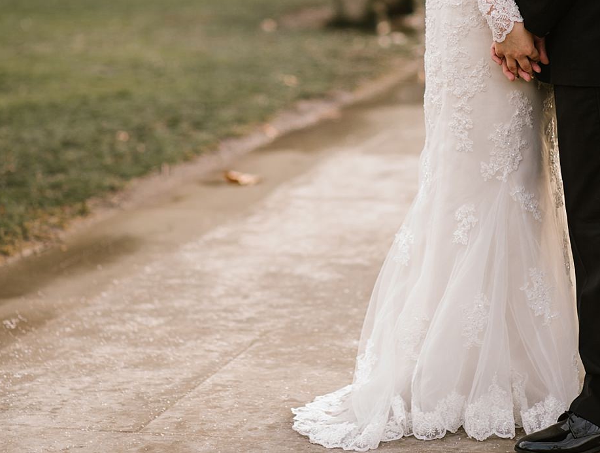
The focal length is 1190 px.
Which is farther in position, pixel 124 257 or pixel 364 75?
pixel 364 75

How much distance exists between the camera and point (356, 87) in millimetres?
8897

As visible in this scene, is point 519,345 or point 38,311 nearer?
point 519,345

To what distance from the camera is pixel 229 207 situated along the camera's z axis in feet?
19.9

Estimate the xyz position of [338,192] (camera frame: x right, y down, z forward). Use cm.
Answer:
(20, -18, 625)

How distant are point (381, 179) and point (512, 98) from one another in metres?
3.09

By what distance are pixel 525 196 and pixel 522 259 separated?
18 centimetres

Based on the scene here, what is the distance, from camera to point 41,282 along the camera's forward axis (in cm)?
501

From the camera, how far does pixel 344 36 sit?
10983 mm

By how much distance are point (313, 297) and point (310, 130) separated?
3.10 metres

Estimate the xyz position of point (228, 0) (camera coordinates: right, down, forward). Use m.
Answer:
(-0.79, -2.49, 13.12)

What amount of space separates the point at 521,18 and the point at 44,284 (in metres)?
2.55

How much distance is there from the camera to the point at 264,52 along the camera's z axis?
33.3 feet

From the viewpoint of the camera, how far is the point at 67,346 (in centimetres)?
430

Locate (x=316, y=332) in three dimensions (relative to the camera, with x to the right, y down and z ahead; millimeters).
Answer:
(61, 387, 4386)

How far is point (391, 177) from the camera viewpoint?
6.51m

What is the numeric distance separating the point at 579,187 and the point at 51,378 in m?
1.87

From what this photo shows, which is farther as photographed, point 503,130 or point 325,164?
point 325,164

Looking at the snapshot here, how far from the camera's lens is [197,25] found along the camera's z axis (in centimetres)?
1165

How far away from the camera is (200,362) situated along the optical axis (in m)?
4.11

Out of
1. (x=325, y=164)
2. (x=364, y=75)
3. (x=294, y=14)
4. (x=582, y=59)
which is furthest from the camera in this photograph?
(x=294, y=14)

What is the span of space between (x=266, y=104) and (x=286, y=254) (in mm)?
3138

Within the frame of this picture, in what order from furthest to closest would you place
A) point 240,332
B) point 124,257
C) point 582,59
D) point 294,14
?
1. point 294,14
2. point 124,257
3. point 240,332
4. point 582,59
